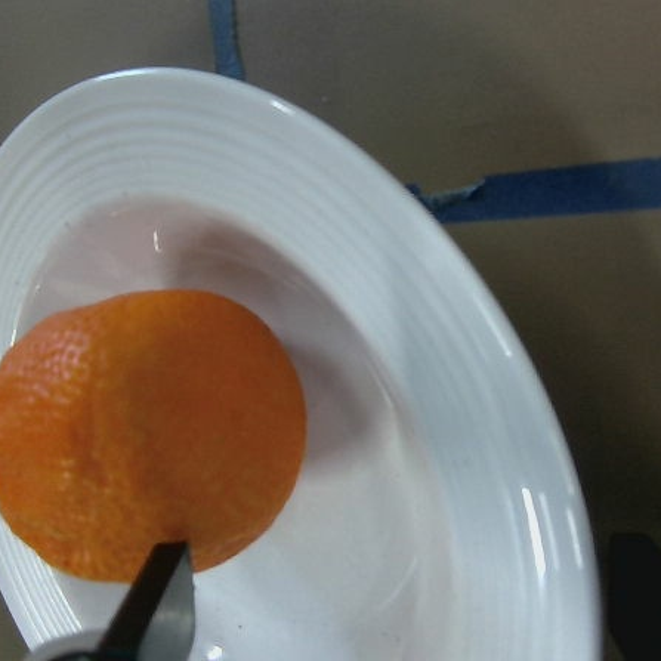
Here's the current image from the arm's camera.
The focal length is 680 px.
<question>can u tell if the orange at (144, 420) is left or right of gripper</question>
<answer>left</answer>
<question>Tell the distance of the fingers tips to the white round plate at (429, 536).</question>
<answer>0.9 cm</answer>
